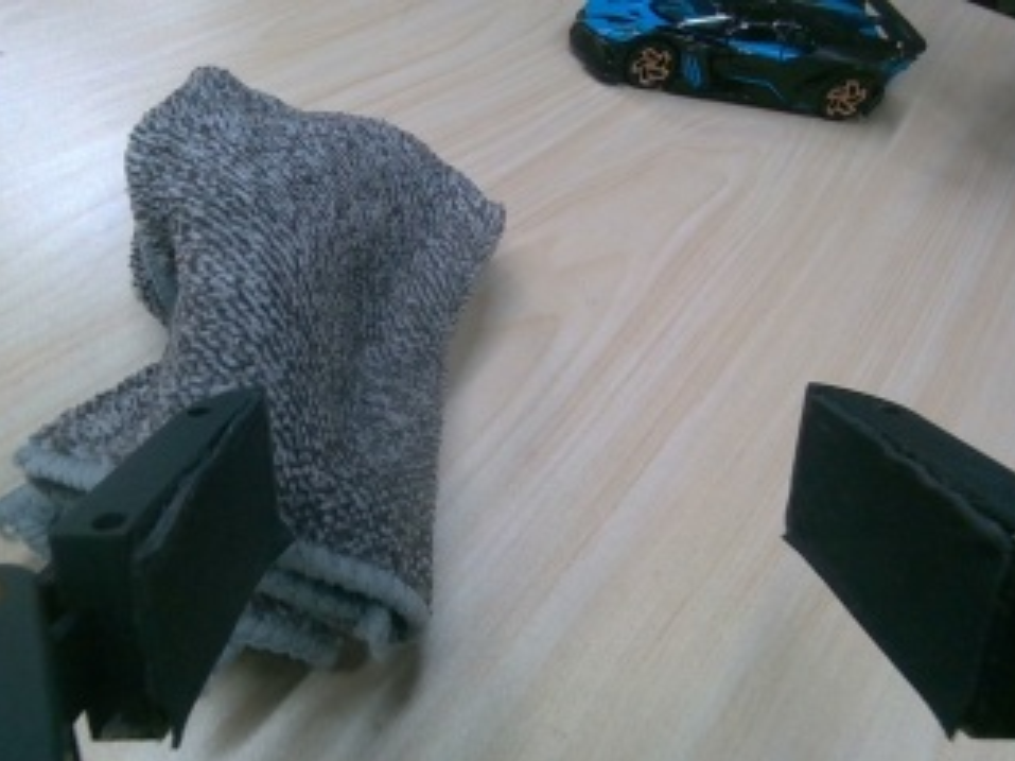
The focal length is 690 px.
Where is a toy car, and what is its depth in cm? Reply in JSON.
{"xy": [746, 46], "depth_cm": 29.5}
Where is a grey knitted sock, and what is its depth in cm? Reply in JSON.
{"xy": [307, 320], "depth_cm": 13.2}
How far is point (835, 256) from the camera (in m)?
0.254
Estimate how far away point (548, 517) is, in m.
0.172
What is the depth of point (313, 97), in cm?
27.1
